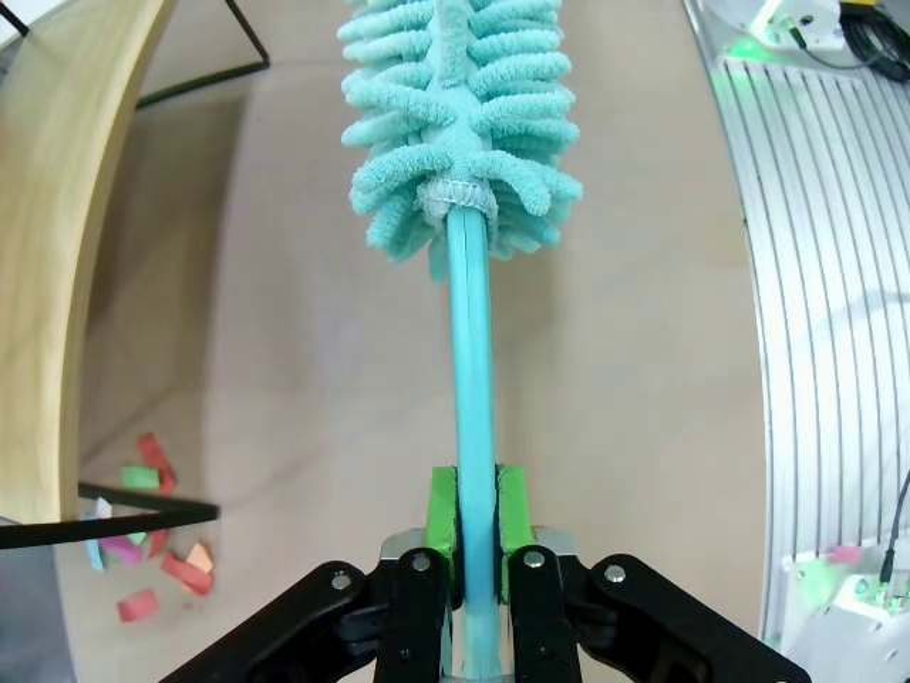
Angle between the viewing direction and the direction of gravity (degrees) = 14
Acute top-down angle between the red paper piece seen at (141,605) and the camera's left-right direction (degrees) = 31
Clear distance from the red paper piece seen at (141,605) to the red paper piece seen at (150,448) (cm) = 8.6
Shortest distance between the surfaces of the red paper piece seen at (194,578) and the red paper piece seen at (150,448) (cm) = 4.8
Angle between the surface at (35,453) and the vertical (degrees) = 89
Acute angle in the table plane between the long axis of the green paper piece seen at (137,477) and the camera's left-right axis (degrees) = 6
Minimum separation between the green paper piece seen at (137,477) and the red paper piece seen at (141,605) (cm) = 8.6
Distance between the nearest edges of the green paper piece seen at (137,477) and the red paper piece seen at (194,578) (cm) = 5.3
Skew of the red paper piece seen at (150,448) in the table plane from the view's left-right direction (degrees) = 53
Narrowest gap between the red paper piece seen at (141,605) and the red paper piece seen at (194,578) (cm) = 2.5
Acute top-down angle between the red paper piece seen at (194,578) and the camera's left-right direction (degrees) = 20
